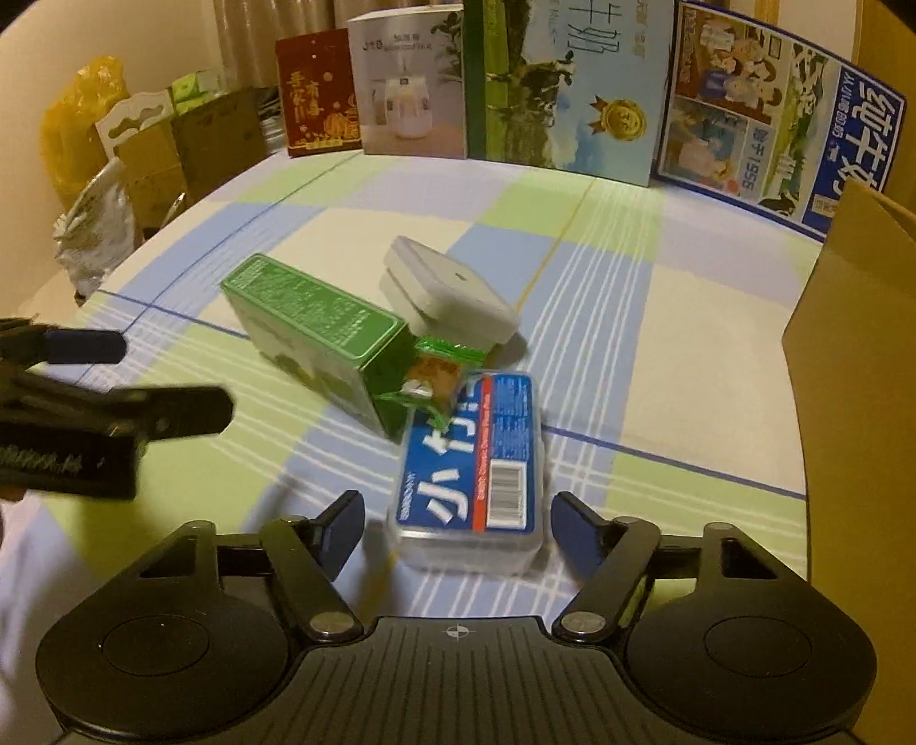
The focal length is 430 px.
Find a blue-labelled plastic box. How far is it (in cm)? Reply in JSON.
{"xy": [473, 465], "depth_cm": 15.4}
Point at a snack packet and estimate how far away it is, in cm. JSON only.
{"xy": [433, 373], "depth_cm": 16.8}
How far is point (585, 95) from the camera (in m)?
0.330
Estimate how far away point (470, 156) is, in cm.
42.4
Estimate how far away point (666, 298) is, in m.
0.260
